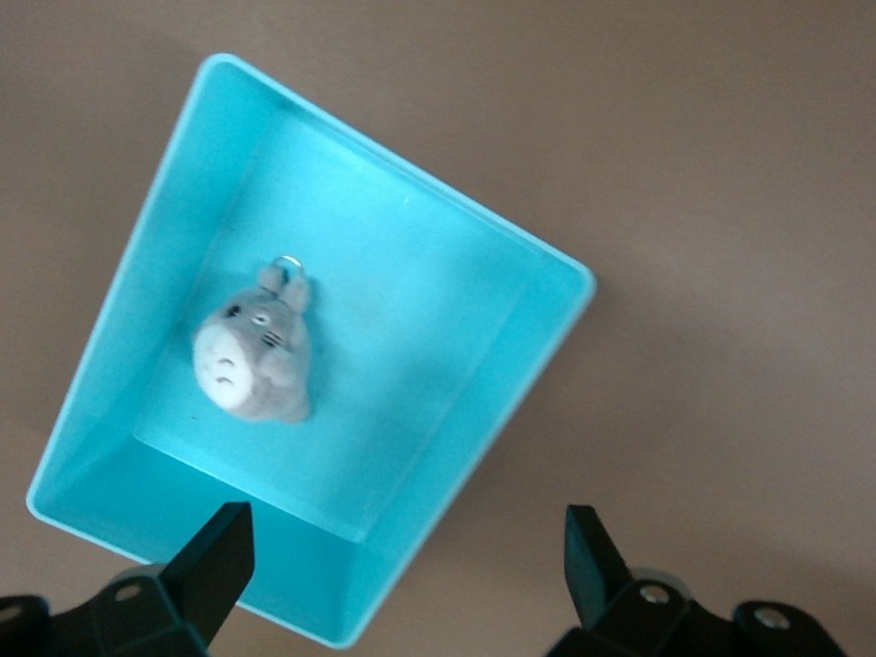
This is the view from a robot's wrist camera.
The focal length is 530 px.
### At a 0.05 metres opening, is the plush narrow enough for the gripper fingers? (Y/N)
N

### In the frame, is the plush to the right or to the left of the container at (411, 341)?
left

